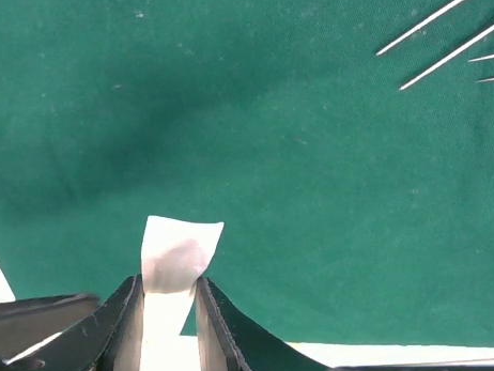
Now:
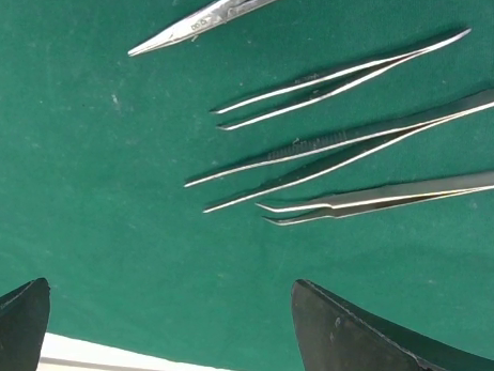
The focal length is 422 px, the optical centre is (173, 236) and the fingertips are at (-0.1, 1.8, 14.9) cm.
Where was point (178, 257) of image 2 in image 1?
[358, 177]
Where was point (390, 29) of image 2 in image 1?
out of view
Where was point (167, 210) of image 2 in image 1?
[348, 105]
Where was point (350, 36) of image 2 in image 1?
out of view
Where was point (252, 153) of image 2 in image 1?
out of view
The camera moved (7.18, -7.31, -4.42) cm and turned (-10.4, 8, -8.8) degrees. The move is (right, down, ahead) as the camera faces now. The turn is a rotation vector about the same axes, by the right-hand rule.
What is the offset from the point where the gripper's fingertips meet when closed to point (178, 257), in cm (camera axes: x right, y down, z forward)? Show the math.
Same point in image 1: (358, 177)
Lens distortion: small
Corrected for the turn = (358, 177) rotated by (10.4, -8, 8.8) degrees = (309, 126)
Shift in x = 309 − 178 = 131 px
Pixels from centre = 309 − 173 = 136 px
Depth = (focal length × move right − pixels from centre × move ahead) / shift = (422 × 7.18 − 136 × (-4.42)) / 131 = (3029.96 − (-601.12)) / 131 = 3631.08 / 131 = 27.7 cm
Right of the camera = (x − centre x) × depth / focal length = (178 − 173) × 27.7 / 422 = 0.3 cm
Down from the camera = (y − centre y) × depth / focal length = (257 − 236) × 27.7 / 422 = 1.4 cm
From the fingertips = (right, down, depth) − fingertips = (0.3, 1.4, 27.7) − (-0.1, 1.8, 14.9) = (0.4, -0.4, 12.8) cm
Would the fingertips close on that exact spot? no
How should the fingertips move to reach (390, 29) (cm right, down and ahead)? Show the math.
Same point in image 1: out of view, so can't triangulate
Depth by eye ≈ 15.3 cm
Right of the camera ≈ 8.0 cm
Down from the camera ≈ -7.6 cm
From the fingertips = (right, down, depth) − fingertips = (8.0, -7.6, 15.3) − (-0.1, 1.8, 14.9) = (8.1, -9.4, 0.4) cm
Would the fingertips close on that exact spot? no
